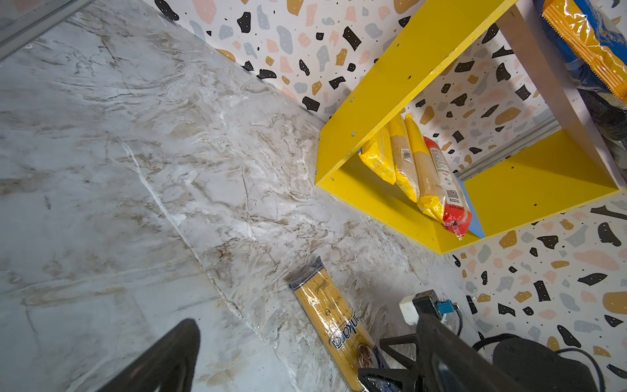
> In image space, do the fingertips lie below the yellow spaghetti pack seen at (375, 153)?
yes
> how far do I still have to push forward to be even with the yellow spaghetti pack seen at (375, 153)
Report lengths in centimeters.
33.7 cm
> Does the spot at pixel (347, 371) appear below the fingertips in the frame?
yes
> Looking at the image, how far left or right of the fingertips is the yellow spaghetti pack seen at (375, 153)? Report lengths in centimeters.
right 12.5 cm
